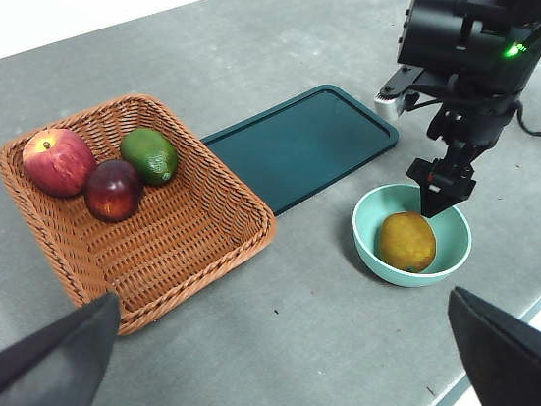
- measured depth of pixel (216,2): 0.882m
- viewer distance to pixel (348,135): 0.628m
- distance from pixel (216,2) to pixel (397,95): 0.611m
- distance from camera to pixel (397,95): 0.396m
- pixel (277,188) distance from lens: 0.560m
